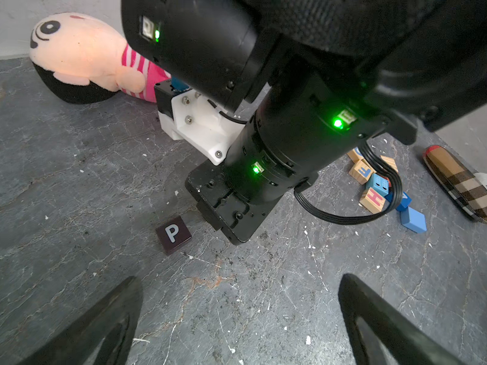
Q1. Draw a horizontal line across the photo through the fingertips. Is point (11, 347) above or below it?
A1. below

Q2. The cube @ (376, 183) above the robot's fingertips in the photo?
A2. yes

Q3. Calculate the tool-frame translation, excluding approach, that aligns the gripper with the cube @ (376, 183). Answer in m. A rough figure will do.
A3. 0.23 right, 0.08 down

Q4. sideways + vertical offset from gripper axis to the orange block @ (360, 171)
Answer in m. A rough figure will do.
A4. 0.21 right, 0.07 down

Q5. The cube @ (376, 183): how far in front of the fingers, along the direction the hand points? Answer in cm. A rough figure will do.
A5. 24

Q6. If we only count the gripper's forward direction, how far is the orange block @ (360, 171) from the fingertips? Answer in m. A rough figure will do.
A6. 0.25

